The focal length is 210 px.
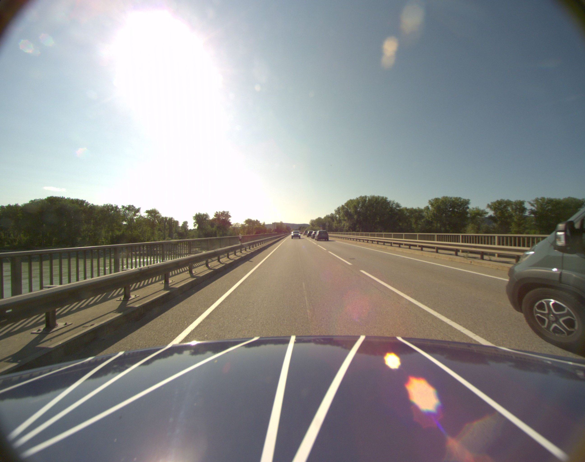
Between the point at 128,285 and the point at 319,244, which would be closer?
the point at 128,285

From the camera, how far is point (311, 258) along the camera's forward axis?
1237cm

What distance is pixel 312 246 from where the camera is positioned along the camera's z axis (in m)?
22.1

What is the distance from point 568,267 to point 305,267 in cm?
743

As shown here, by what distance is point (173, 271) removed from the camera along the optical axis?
18.1 ft

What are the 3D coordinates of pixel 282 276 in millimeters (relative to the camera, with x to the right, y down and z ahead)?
(-406, 1613, 7630)

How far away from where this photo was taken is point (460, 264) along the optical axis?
28.8 feet

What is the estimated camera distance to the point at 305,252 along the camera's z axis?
15986mm

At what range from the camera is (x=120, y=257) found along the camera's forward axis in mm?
5525

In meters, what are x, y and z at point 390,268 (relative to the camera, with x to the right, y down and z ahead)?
(4.08, 1.48, 8.66)

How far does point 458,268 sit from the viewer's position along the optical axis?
324 inches

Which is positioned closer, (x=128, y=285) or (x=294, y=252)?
(x=128, y=285)

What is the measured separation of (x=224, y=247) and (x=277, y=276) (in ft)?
23.0

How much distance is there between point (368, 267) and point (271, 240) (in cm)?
2293

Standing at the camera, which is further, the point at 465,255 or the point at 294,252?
the point at 294,252

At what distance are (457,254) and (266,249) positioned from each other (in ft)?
45.4

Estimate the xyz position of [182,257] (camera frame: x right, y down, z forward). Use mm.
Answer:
(-4593, 1012, 8450)

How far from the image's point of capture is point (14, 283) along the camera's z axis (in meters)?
3.38

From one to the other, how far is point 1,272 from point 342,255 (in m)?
12.7

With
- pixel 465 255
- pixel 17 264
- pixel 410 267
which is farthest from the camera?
pixel 465 255

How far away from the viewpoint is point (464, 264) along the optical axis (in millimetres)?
8524

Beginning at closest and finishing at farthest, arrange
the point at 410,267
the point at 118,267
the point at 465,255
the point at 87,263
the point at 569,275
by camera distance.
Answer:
the point at 569,275, the point at 87,263, the point at 118,267, the point at 410,267, the point at 465,255

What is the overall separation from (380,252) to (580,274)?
42.0ft
